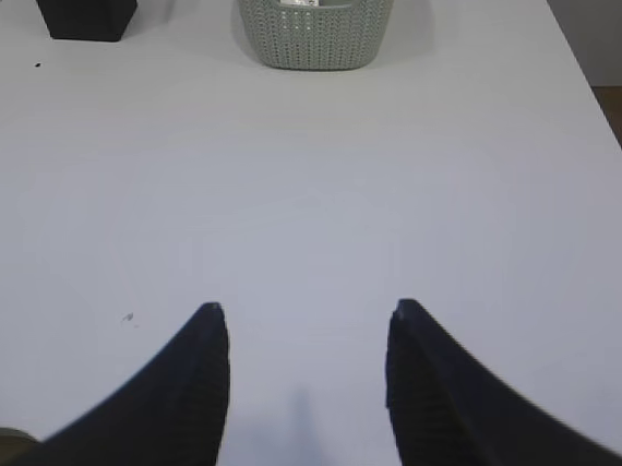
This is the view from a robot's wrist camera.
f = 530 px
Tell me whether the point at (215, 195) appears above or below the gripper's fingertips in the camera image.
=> Above
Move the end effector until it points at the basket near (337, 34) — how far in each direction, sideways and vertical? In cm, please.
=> Right by 3.8 cm, up by 1.2 cm
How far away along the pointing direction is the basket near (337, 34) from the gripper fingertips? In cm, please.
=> 40.6 cm
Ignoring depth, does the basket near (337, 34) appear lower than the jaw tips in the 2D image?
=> No
